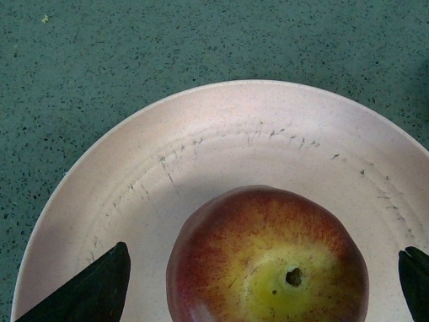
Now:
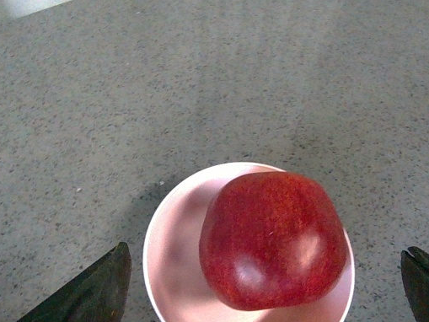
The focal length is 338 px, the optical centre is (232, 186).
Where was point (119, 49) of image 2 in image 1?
out of view
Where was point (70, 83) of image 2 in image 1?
out of view
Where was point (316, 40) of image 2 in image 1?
out of view
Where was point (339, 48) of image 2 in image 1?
out of view
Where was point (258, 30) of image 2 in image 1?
out of view
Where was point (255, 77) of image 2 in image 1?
out of view
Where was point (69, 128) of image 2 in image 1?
out of view
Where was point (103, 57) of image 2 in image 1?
out of view
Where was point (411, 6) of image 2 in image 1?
out of view
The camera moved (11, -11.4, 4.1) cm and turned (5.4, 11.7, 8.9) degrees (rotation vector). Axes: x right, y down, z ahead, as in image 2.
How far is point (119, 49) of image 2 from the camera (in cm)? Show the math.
Same point in image 1: out of view, so can't triangulate
Estimated depth ≈ 31.5 cm
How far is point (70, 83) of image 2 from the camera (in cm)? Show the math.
Same point in image 1: out of view, so can't triangulate
Estimated depth ≈ 28.9 cm
